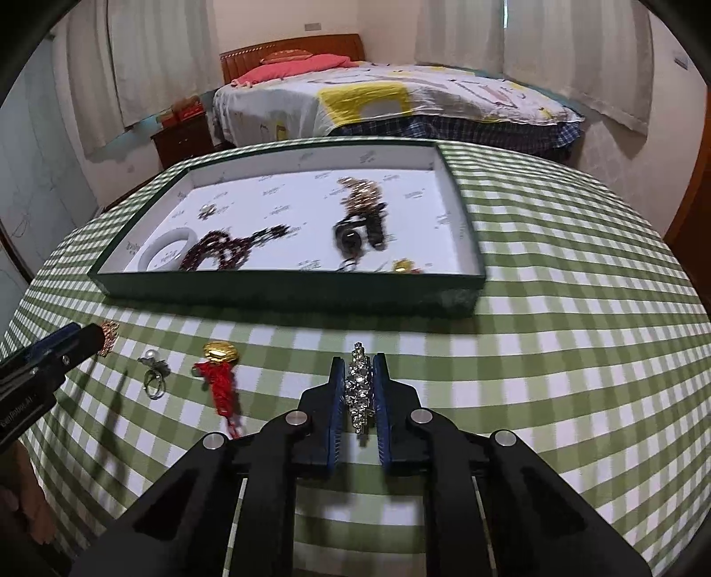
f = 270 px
### What's the distance from my viewpoint to the rhinestone brooch @ (359, 391)? I need it in metres. No need to be exact. Digits only.
0.12

### Need depth of the white floor @ (302, 248) from the camera. I need it in metres. No need to be exact. Digits only.
0.20

### what is distance of the spot at (208, 229) to the camera
I need it in metres. No need to be exact. Digits only.
0.23

### Is the spot at (389, 432) more than 0.2 meters from where the picture was taken? True or false?
False

### What's the additional depth of the spot at (388, 230) compared with the spot at (269, 427)? I need it in metres. No need to be exact. Digits only.
0.14

